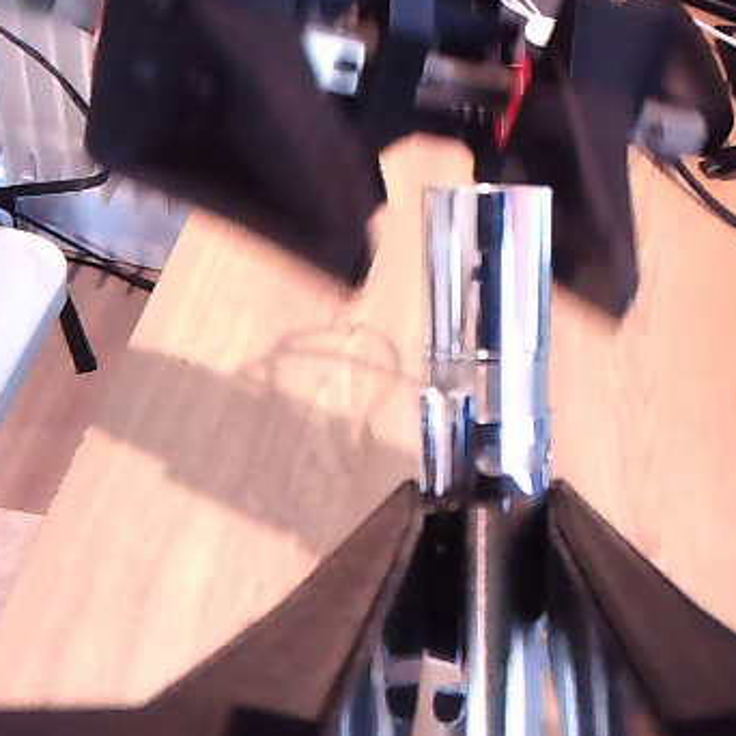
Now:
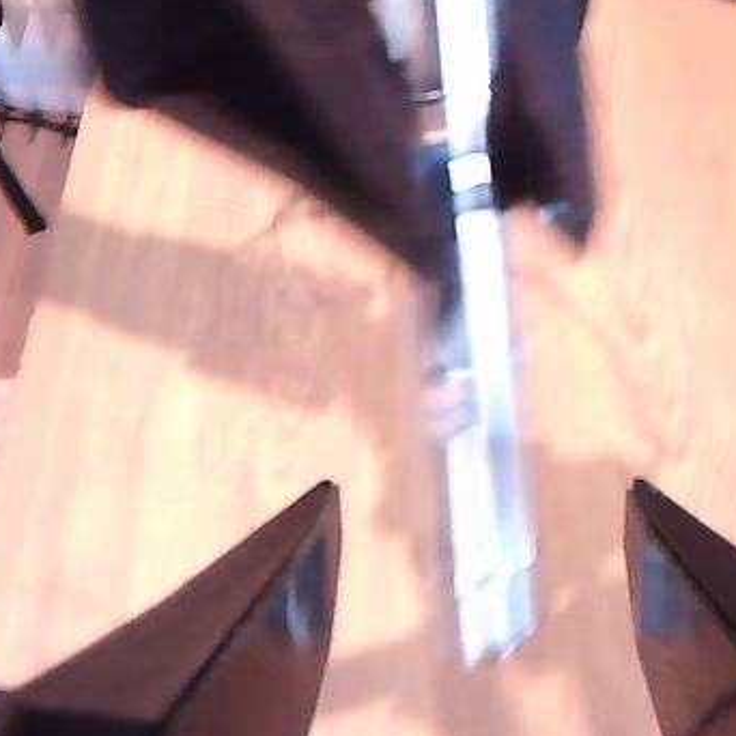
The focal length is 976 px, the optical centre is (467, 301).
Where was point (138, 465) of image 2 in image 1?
[147, 604]
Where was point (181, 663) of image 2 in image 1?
on the gripper
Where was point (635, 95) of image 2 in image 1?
[671, 320]
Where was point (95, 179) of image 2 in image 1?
[162, 327]
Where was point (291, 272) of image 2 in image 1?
[326, 435]
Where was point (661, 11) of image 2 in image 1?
[703, 248]
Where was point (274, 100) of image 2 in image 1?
moved
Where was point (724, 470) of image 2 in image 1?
hidden
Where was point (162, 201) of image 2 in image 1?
[218, 355]
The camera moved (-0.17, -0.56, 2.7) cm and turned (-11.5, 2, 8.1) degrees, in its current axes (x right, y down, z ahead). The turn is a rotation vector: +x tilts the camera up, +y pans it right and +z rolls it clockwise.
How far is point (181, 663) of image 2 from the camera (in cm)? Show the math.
Match in image 1: it moves with the camera, so can't triangulate
Depth ~ 8.5 cm
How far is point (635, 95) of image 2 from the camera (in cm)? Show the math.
Match in image 1: (671, 320)
Lens distortion: small
Corrected for the turn = (671, 320) rotated by (11.5, -2, -8.1) degrees = (626, 96)
Parallax in x = 626 - 635 = -9 px, too small to triangulate
Depth ~ 57.2 cm
